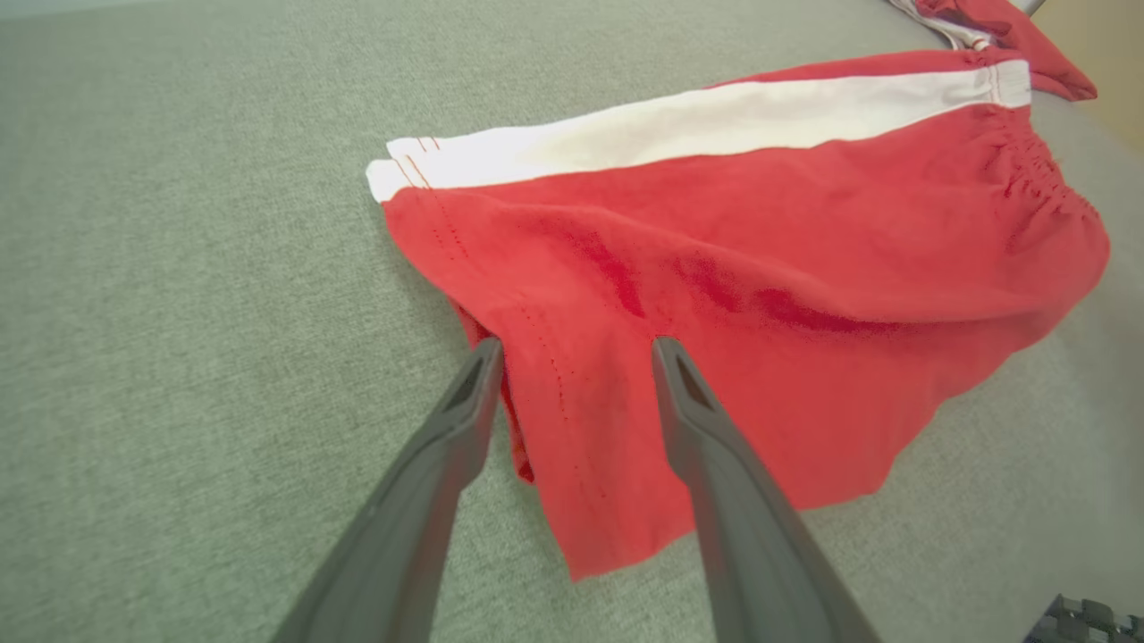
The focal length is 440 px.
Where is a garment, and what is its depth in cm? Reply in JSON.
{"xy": [733, 295], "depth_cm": 16.0}
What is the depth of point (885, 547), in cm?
15.5
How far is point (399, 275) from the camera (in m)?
0.153
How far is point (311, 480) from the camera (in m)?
0.122
